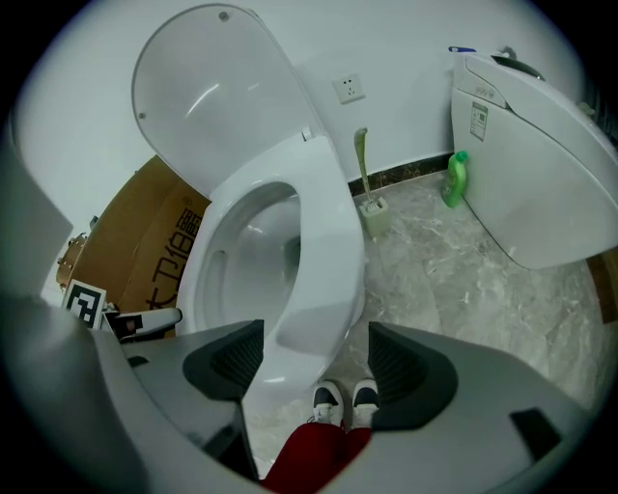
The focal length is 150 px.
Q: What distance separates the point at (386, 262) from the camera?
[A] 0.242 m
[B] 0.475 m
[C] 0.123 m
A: [B] 0.475 m
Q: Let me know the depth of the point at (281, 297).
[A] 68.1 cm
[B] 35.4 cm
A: [B] 35.4 cm
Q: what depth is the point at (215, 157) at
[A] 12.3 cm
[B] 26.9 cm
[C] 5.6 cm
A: [B] 26.9 cm
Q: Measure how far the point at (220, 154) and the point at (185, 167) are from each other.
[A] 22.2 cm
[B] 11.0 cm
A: [B] 11.0 cm
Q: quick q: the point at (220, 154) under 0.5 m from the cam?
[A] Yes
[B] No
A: [A] Yes
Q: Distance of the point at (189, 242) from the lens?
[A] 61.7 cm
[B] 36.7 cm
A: [B] 36.7 cm
